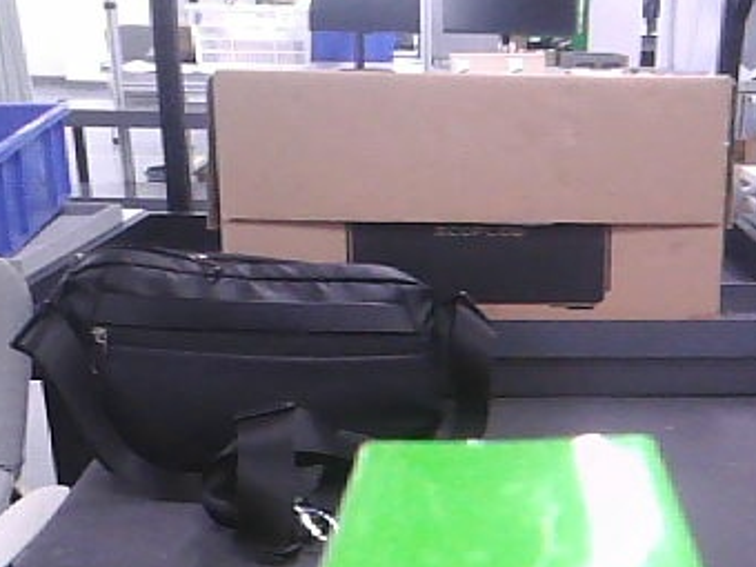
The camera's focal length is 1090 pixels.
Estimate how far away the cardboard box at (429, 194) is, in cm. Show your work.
Real span ≈ 44.6 cm
Edges: (218, 193), (725, 197)
Span in pixels = √((725 - 218)² + (197 - 193)²) = 507 px
Distance = focal length × real span / span in pixels = 1090 × 44.6 / 507 = 95.9 cm
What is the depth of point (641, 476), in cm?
10.4
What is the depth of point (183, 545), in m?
0.749
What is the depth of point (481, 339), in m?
0.873
